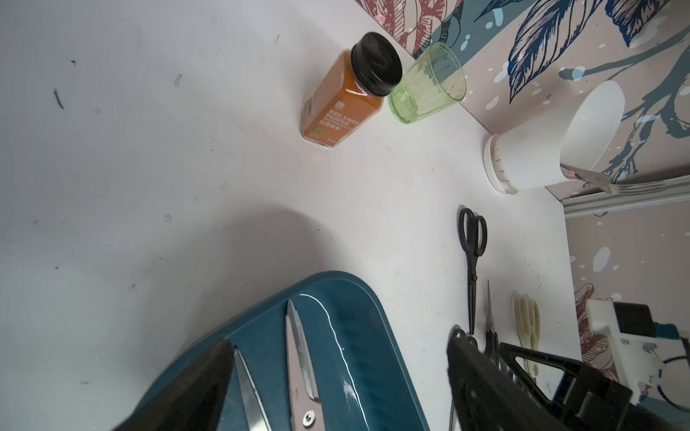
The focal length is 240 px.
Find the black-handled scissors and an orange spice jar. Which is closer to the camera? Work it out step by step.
Black-handled scissors: at (473, 234), depth ≈ 39.0 cm
Orange spice jar: at (365, 74), depth ≈ 18.4 cm
Comparison: 18.4 < 39.0
Answer: orange spice jar
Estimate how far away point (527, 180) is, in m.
0.433
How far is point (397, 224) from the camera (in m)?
0.313
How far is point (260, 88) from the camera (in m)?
0.245
